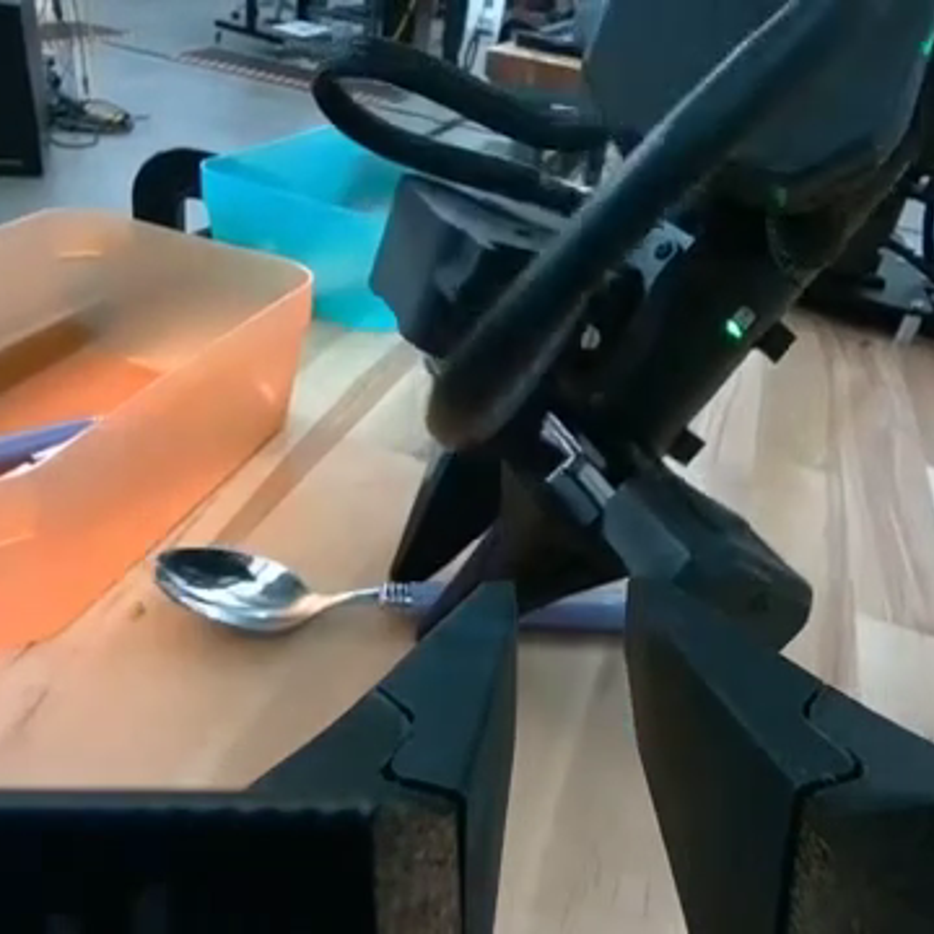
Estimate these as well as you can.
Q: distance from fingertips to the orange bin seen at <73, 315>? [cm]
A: 35.3
